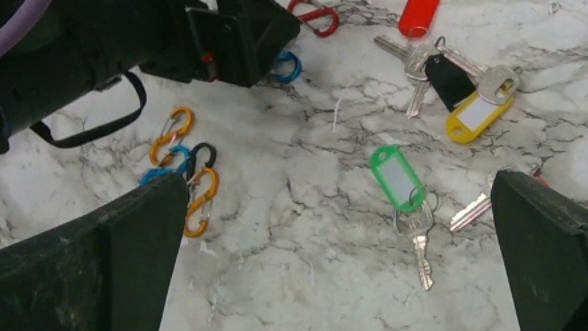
> From the camera's view, which way should the red clip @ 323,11 be slid if it is meant to get closer to the red tag @ 415,24 sideways: left or right?
Right.
> Turning the photo upside down by spinning it 180 degrees, on which side would the green-tagged key @ 394,174 appear, right or left?
Left.
> After turning the image 90 degrees clockwise, is the red clip above or below the red tag @ 415,24?
Above.
